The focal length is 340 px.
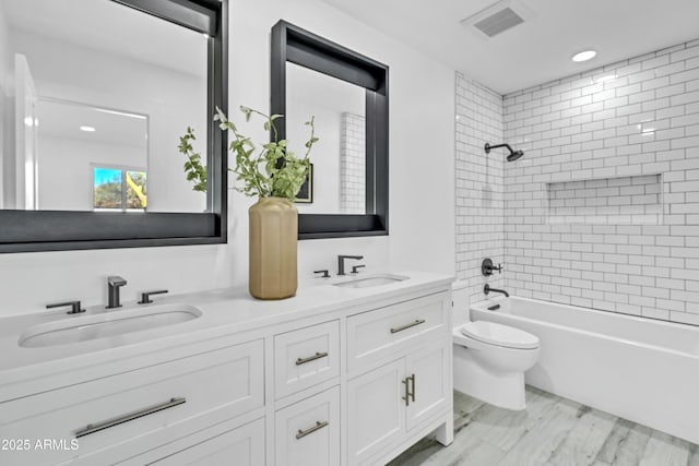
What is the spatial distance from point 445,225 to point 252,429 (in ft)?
6.70

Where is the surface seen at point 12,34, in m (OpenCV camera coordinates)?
(-1.10, -0.65, 1.10)

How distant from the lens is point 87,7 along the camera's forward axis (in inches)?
48.0

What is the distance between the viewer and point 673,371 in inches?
78.1

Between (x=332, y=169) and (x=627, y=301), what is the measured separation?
2526 millimetres

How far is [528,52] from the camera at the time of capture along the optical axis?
8.16ft

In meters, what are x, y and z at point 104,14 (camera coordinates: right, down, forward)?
(-0.91, -0.81, 1.25)

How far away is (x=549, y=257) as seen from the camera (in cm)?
302

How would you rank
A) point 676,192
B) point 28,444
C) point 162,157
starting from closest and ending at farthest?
point 28,444
point 162,157
point 676,192

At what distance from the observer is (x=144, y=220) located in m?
1.34

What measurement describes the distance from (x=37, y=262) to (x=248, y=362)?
787 mm

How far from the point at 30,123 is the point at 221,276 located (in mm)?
836

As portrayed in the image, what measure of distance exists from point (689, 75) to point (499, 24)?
1449 millimetres

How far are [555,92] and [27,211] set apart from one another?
11.9ft

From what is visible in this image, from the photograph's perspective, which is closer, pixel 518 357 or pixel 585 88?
pixel 518 357

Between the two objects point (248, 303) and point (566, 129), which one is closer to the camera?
point (248, 303)

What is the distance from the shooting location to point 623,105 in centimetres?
261

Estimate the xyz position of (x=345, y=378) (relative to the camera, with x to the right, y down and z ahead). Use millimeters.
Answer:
(-15, 570, 1321)

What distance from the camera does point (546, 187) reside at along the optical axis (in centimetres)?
305

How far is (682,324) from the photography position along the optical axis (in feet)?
7.83

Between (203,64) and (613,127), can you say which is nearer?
(203,64)

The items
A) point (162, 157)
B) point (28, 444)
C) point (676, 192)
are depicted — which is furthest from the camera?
point (676, 192)

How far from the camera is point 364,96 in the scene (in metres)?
2.11
